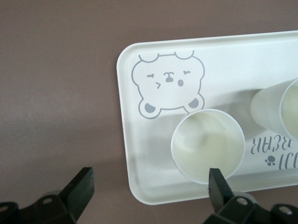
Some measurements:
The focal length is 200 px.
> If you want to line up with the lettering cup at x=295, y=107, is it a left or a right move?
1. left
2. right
2.
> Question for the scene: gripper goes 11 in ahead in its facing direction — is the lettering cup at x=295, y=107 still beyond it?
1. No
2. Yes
1.
